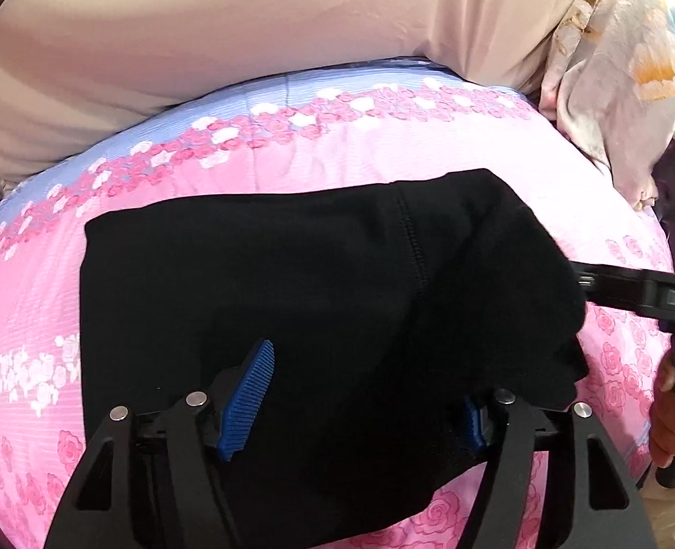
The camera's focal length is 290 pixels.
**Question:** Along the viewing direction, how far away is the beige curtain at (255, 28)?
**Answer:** 26.5 cm

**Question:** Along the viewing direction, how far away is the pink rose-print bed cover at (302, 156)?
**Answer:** 28.8 cm

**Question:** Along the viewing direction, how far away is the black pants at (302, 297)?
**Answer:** 14.4 cm

